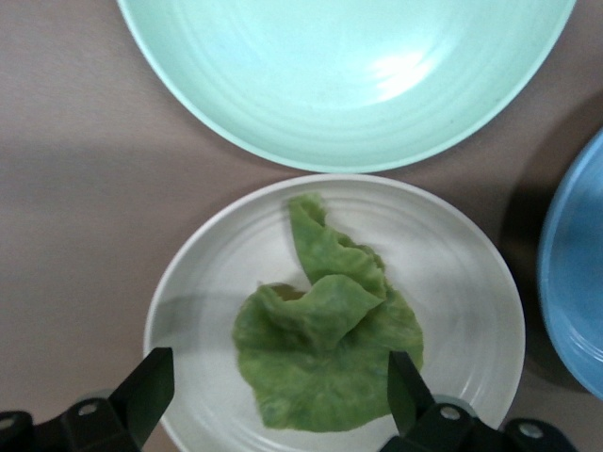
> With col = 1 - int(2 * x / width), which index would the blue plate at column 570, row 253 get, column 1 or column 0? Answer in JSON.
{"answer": "column 0"}
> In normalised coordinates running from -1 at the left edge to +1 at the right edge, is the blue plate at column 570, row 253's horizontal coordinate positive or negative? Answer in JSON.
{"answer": "positive"}
